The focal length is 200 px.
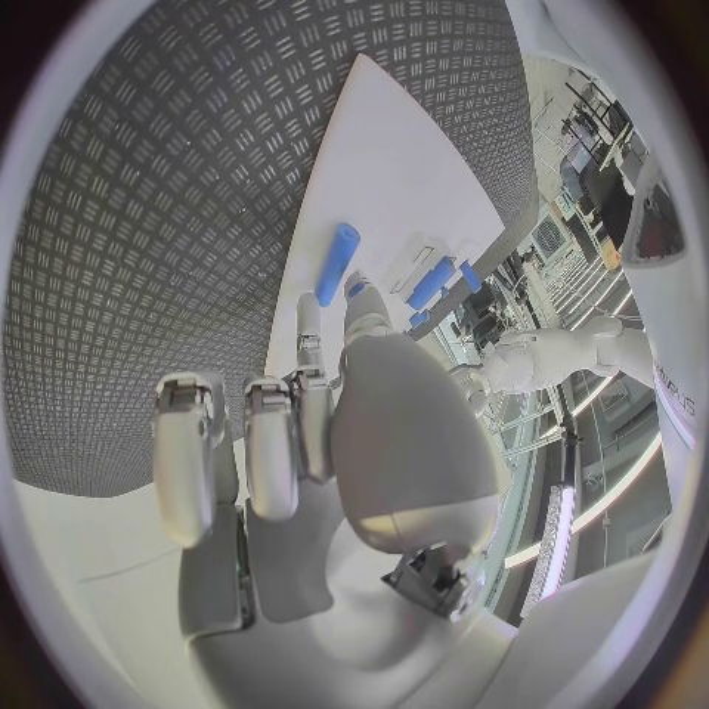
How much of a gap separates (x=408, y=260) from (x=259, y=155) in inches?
5.77

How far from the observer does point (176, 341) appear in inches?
4.19

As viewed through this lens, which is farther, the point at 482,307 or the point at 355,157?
the point at 482,307

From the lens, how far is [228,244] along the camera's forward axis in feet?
0.28

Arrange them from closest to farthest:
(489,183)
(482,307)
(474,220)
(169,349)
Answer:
(169,349) → (489,183) → (474,220) → (482,307)

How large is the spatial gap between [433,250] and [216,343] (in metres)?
0.20

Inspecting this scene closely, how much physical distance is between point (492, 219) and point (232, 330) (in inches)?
13.31

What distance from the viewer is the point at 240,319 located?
13.3 cm

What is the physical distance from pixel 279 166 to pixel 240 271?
2.10 inches

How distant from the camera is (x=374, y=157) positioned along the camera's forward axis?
0.09m

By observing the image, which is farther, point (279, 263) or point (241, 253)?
point (279, 263)

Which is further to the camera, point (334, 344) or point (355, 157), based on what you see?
point (334, 344)

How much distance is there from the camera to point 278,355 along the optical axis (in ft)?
0.67

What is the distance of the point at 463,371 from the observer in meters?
0.44

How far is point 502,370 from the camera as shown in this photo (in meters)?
0.35

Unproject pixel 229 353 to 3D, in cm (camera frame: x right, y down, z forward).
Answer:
(-10.2, 0.0, 15.4)

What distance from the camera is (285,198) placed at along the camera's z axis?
84 millimetres

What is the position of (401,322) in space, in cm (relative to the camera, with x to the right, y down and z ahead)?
(9.5, -4.5, 34.8)

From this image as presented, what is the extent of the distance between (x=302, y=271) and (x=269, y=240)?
0.106ft

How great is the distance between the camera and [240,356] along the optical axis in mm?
167

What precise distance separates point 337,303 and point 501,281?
2.785 feet

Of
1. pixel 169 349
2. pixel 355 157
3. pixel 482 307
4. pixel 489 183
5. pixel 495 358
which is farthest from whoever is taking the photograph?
pixel 482 307

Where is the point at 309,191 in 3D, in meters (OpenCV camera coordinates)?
(-0.019, -0.065, 0.085)
